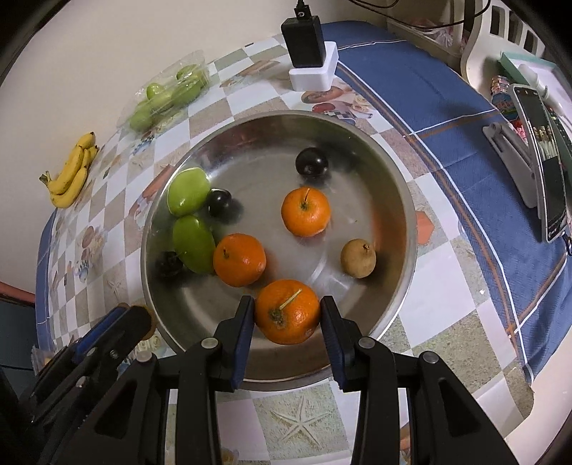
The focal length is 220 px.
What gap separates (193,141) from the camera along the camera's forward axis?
249 mm

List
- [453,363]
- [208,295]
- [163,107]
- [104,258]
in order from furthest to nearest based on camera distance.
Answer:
[163,107], [104,258], [208,295], [453,363]

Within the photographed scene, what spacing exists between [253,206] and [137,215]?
0.173 m

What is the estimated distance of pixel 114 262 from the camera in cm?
23.5

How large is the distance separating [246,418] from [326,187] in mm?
212

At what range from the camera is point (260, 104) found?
0.779 feet

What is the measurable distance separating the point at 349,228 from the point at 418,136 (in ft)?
0.423

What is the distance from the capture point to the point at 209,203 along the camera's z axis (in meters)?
0.186

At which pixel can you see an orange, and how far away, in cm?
(287,311), 10.3 cm

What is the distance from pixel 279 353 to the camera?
0.149 meters

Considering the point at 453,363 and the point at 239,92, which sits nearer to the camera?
the point at 453,363

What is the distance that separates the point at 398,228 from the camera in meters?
0.134

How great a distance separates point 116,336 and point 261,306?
0.275 feet

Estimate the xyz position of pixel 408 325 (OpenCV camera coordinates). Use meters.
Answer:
(0.092, 0.059, 0.136)

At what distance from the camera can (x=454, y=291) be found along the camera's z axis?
13.1 centimetres

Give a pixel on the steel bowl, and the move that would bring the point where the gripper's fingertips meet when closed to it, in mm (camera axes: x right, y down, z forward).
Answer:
(400, 186), offset (79, -77, 3)

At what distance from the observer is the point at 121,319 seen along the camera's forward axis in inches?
3.73

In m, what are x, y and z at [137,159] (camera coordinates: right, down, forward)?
(-0.244, -0.143, 0.282)

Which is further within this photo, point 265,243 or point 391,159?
point 265,243
